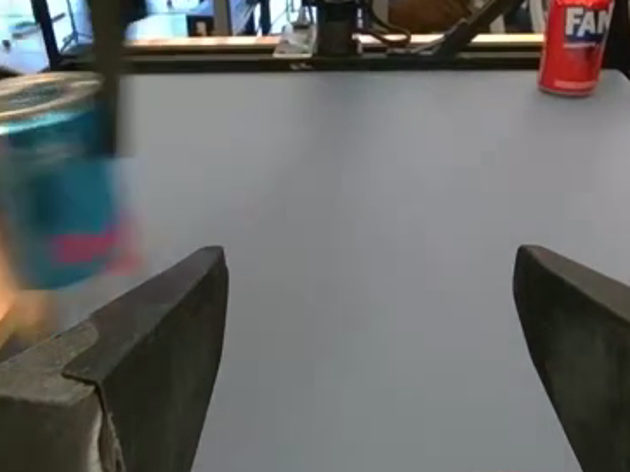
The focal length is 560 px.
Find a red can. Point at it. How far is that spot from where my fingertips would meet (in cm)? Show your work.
Where the fingertips would meet: at (371, 277), depth ≈ 11.0 cm
Red can: at (578, 18), depth ≈ 61.8 cm
Ahead = object depth - fingertip depth = 61.8 - 11.0 = 50.8 cm
Right of the fingertips ≈ 27.7 cm
Down from the fingertips ≈ -19.7 cm
Distance = √(ahead² + right² + down²) = √(50.8² + 27.7² + (-19.7)²) = 61.1 cm
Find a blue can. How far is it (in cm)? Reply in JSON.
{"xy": [19, 125], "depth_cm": 19.0}
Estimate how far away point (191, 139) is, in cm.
58.0
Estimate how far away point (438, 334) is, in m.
0.331
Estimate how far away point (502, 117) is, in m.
0.618
